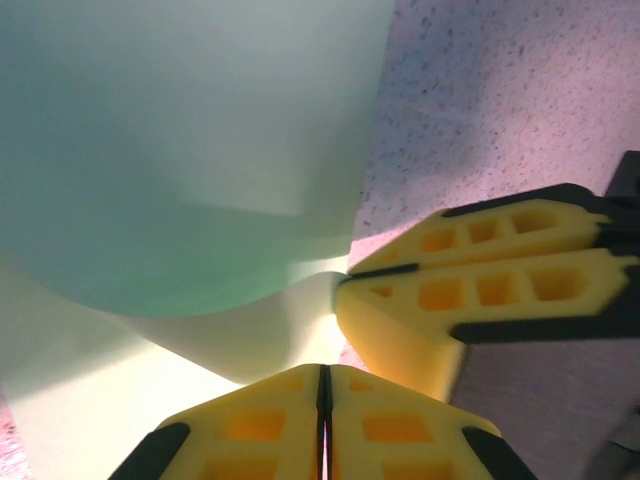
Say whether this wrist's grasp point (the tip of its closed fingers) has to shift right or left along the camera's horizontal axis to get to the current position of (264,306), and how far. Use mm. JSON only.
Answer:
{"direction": "left", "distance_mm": 18}

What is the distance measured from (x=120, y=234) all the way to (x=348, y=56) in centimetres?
7.2

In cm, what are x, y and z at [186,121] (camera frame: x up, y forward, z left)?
(2.5, 8.2, 2.8)

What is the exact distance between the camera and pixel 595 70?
0.233m

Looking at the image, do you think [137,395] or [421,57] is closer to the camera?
[137,395]

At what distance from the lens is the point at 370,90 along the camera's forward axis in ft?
0.374

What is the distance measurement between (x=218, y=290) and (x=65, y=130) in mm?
53

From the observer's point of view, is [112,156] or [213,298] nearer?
[112,156]

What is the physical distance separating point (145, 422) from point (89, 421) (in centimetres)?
1.6

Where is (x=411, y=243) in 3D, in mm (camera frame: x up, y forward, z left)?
(-1, 108, -25)

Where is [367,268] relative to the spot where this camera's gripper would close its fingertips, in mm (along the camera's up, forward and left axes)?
(26, 12, -11)

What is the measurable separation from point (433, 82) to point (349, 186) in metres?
0.048

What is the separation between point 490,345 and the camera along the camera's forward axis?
0.072 m

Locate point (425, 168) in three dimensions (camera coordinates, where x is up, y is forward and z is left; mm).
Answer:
(27, 150, -41)

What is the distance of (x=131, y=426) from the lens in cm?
10.3

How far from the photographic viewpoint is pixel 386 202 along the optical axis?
141 millimetres

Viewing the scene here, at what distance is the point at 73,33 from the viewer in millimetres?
64

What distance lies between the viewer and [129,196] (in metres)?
0.080

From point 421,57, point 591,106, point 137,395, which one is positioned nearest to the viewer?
point 137,395

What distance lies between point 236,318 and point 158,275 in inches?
1.16

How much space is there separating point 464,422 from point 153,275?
0.071 metres

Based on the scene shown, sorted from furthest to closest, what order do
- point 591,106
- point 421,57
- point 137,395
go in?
1. point 591,106
2. point 421,57
3. point 137,395

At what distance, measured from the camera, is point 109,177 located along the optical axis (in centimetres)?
7.6

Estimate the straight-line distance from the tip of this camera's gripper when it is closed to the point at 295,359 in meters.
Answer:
0.048

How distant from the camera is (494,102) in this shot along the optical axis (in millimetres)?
166

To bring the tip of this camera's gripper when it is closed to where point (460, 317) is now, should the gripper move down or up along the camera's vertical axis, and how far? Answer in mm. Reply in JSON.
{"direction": "up", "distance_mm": 18}
